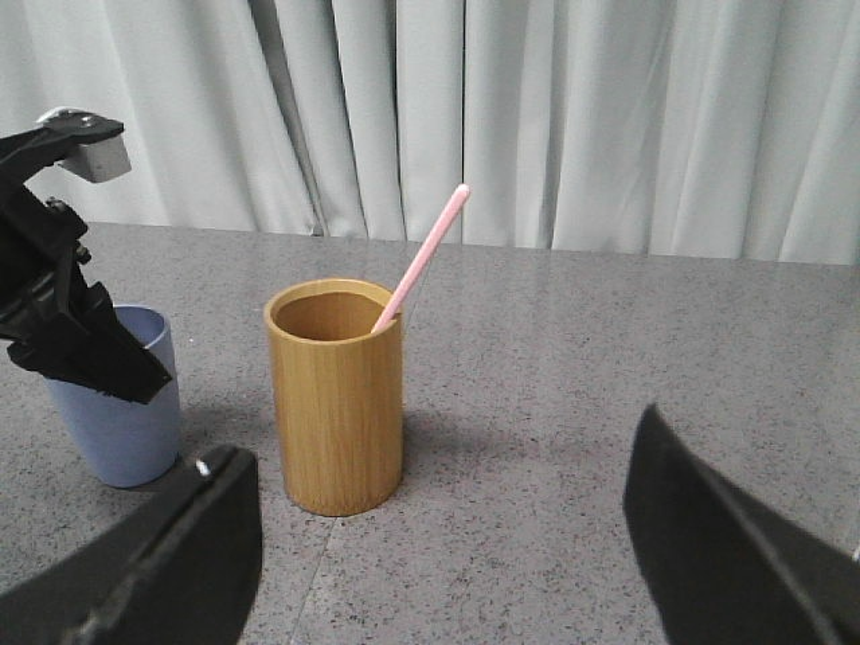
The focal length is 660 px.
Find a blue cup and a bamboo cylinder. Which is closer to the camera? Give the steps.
Blue cup: pixel (126, 440), depth ≈ 41.6 cm
Bamboo cylinder: pixel (336, 370), depth ≈ 36.7 cm
Depths: 36.7 < 41.6
Answer: bamboo cylinder
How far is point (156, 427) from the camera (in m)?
0.429
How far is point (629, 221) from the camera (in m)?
0.779
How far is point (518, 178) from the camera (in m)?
0.783
